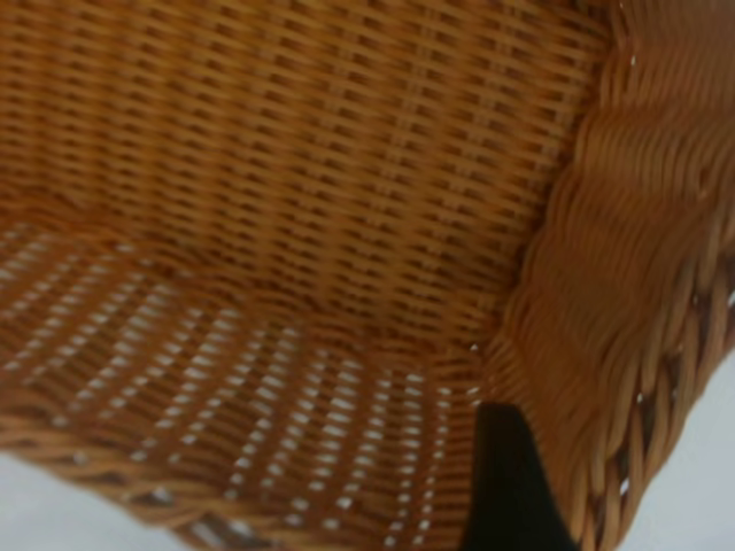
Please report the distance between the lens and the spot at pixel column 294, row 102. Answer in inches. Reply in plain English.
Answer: I'd say 9.1 in.
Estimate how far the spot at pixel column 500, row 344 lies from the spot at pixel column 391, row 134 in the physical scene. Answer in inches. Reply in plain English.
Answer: approx 3.1 in
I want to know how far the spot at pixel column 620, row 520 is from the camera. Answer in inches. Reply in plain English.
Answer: Its depth is about 6.0 in.
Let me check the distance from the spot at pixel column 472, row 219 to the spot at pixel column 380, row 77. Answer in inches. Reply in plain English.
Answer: It's about 2.2 in.
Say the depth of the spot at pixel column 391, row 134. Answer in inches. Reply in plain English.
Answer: 9.0 in from the camera.
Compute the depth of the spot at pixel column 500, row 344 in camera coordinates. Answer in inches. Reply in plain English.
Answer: 9.2 in or so.
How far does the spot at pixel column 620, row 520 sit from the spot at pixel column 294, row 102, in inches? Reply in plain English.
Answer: It's about 6.2 in.
